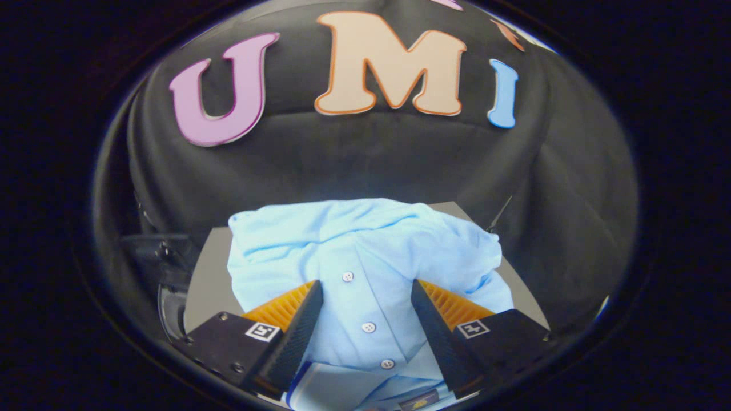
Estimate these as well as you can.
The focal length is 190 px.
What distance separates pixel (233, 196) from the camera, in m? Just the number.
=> 0.383
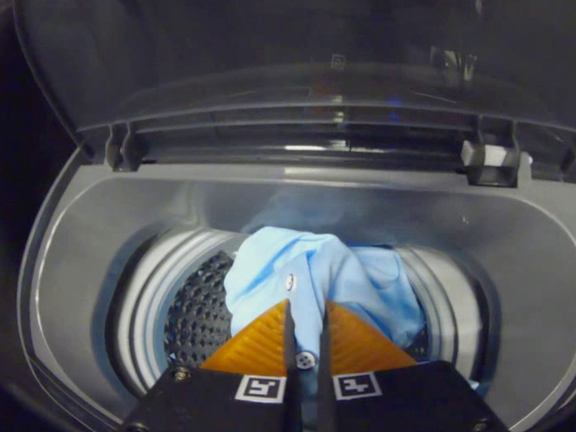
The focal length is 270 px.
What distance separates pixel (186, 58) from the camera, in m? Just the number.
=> 0.107
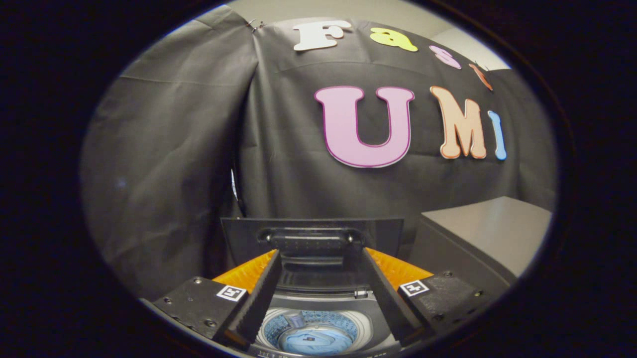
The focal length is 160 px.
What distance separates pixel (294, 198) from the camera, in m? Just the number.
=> 0.463
